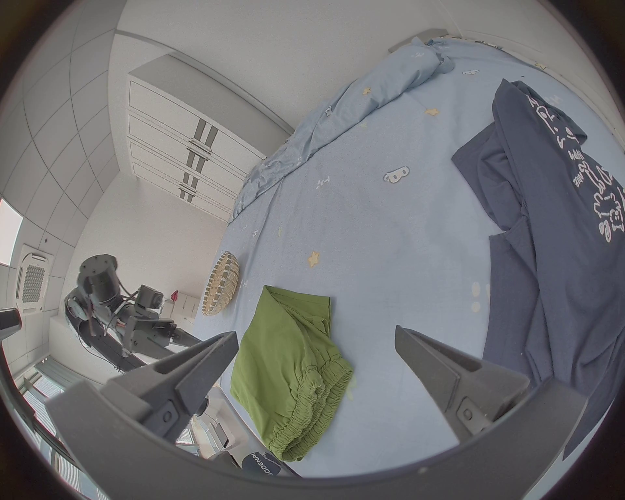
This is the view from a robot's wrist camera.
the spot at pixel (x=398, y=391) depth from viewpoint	0.149m
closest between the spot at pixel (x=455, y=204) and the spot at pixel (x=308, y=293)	the spot at pixel (x=455, y=204)
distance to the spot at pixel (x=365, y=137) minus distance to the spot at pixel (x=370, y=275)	0.166m
